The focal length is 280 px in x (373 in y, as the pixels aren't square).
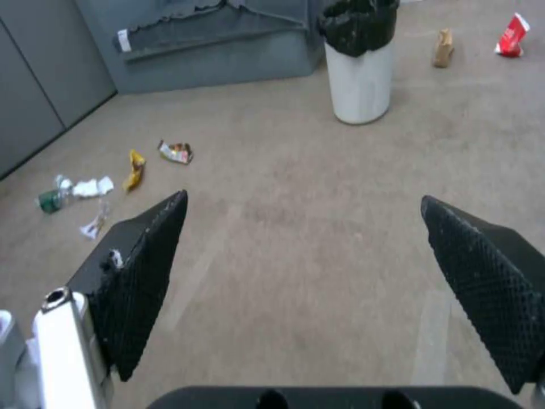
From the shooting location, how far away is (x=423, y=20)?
4.535 ft

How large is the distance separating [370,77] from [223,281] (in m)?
0.635

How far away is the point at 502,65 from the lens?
96.6cm

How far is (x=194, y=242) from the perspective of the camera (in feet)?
2.605

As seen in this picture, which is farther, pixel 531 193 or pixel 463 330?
pixel 531 193

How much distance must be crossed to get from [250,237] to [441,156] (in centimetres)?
54.8

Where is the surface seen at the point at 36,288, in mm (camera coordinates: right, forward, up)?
(-717, 843, -182)

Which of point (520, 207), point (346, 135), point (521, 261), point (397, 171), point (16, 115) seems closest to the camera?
point (521, 261)

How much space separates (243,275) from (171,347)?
19.6cm

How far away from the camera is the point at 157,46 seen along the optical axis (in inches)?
60.43

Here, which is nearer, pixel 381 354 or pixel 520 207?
pixel 381 354

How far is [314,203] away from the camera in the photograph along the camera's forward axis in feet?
2.539

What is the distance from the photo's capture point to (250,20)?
127.0 cm

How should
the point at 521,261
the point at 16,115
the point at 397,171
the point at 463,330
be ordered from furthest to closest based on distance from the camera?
the point at 16,115 > the point at 397,171 > the point at 463,330 > the point at 521,261

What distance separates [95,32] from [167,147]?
1.104m

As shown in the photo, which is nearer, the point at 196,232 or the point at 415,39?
the point at 196,232

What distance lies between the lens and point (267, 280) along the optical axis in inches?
25.75

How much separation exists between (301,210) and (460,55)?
0.851 meters

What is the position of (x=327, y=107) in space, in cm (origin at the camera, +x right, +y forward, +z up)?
(21.5, 108.9, 29.5)

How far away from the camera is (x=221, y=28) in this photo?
1.340 meters

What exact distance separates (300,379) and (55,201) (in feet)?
3.709

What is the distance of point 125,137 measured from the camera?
1426 millimetres

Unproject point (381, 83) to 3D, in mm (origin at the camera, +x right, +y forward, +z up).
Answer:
(346, 884, 299)
